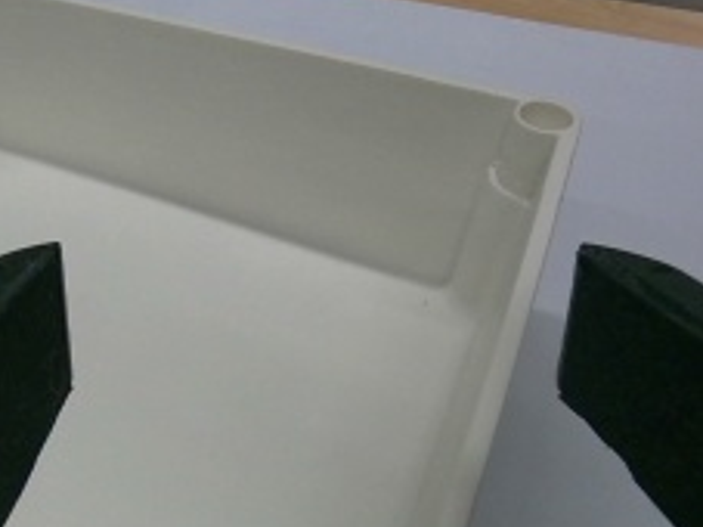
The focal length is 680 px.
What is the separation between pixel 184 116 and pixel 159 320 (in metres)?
0.081

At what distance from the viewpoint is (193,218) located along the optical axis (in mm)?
278

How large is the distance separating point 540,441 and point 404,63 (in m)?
0.229

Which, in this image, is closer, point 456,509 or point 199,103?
point 456,509

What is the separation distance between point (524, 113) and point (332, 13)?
0.243 metres

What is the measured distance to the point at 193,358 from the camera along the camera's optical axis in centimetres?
22.9

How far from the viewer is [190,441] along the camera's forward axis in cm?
20.7

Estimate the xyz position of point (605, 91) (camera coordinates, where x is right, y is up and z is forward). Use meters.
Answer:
(0.128, 0.089, 0.363)

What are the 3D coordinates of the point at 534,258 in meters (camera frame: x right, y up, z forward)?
(0.041, 0.001, 0.163)

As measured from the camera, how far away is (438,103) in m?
0.220

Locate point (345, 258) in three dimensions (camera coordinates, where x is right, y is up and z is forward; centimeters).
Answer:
(-0.3, 0.2, 26.6)

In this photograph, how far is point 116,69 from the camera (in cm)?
25.4

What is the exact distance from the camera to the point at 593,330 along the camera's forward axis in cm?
10.0

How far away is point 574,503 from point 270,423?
0.091m

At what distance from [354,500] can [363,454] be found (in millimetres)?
15

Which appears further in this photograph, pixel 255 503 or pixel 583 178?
pixel 583 178

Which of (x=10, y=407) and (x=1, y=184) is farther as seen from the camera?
(x=1, y=184)

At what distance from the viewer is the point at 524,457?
0.706 feet

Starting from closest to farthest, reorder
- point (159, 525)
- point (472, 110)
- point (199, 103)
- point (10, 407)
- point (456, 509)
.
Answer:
point (10, 407) < point (456, 509) < point (159, 525) < point (472, 110) < point (199, 103)

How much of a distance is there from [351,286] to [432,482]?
9.1 cm

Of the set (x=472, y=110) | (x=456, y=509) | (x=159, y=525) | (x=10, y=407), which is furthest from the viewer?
(x=472, y=110)

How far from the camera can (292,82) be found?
23.2 centimetres

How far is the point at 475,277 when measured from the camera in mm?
242
